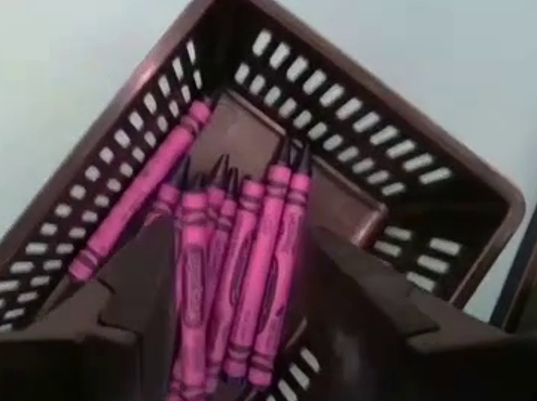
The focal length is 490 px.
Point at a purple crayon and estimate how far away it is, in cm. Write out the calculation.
Pixel: (278, 168)
Endpoints: (233, 379), (286, 139)
Size in the image = √((286 − 233)² + (379 − 139)²) = 246 px
Physical size ≈ 8.8 cm
Depth = focal length × physical size / size in the image = 490 × 8.8 / 246 = 17.5 cm
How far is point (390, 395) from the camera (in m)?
0.066
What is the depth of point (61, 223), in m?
0.148
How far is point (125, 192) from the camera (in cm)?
17.3
